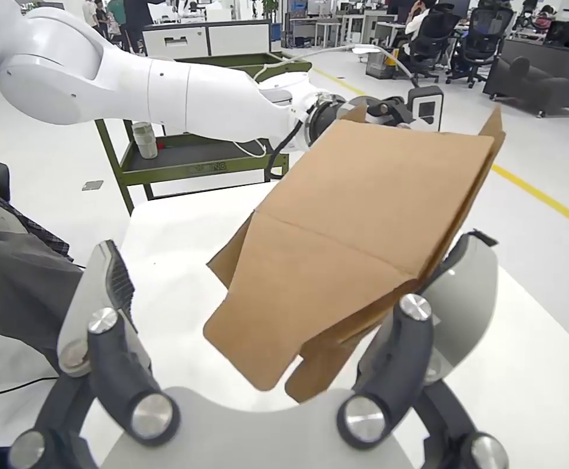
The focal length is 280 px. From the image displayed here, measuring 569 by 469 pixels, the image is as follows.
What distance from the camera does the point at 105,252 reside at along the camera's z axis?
0.332ft

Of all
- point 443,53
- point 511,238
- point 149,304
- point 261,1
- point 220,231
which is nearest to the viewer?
point 149,304

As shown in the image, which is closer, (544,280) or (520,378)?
(520,378)

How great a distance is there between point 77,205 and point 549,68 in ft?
13.48

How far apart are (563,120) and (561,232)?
2271mm

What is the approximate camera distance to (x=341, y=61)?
4691mm

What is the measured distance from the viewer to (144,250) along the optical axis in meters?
0.48

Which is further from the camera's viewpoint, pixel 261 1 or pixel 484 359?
pixel 261 1

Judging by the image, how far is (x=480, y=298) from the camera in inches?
3.24

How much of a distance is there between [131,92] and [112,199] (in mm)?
1534

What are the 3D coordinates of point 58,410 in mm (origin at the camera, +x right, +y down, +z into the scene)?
(-60, 47, 69)

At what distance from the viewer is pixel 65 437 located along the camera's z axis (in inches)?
2.62

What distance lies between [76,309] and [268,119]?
0.30 metres

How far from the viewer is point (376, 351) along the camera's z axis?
0.08m

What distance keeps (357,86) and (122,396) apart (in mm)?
4010

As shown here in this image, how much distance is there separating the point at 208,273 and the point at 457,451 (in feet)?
1.34

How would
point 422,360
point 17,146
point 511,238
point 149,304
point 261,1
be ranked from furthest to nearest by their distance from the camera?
point 261,1 > point 17,146 > point 511,238 > point 149,304 > point 422,360

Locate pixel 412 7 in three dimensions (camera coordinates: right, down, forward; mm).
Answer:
(1665, -2968, 3523)

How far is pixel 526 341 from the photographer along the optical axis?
349 millimetres

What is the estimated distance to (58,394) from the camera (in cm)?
7.2

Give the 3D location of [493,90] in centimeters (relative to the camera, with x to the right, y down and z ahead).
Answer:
(235.3, -161.6, 311.7)

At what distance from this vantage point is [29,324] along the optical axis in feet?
1.59
